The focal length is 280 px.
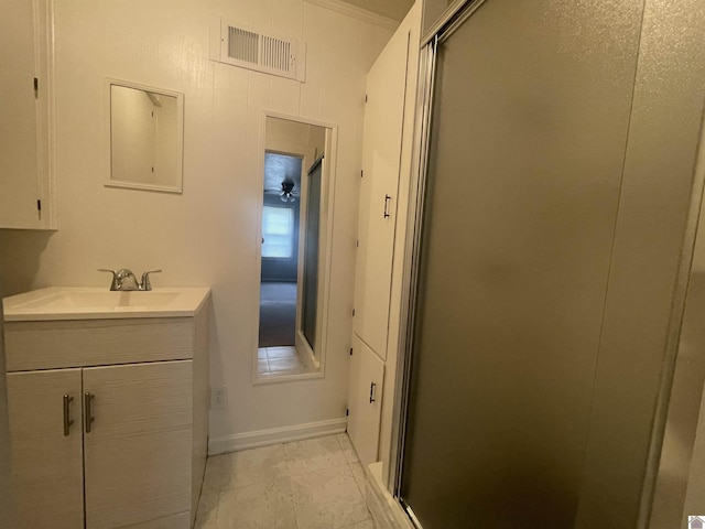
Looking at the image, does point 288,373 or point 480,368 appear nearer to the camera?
point 480,368

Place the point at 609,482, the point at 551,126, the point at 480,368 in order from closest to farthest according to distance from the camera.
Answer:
1. the point at 609,482
2. the point at 551,126
3. the point at 480,368

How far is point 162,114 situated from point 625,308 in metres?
1.97

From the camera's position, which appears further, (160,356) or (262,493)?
(262,493)

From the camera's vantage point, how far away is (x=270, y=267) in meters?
1.72

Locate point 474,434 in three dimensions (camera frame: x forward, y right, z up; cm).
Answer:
(84, 37, -51)

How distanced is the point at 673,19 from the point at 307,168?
5.10 feet

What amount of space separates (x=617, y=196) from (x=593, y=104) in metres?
0.20

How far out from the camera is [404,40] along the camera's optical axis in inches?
48.4

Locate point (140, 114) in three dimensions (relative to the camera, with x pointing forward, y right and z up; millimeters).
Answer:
(1424, -1090, 773)

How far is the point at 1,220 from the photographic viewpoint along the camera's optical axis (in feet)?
3.59

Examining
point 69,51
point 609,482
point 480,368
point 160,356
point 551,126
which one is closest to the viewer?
point 609,482

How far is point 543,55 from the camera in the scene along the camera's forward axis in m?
0.67

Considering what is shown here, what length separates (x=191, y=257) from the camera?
5.05ft

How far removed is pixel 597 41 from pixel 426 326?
89 cm

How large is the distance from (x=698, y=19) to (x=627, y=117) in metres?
0.14

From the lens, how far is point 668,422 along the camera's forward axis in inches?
17.6

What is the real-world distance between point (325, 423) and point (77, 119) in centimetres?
215

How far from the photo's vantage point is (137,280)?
1452mm

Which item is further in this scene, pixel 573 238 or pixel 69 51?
pixel 69 51

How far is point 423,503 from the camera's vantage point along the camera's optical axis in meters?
1.04

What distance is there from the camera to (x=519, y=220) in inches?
28.4

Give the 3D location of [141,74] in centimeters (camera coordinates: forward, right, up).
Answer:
(140, -106, 96)
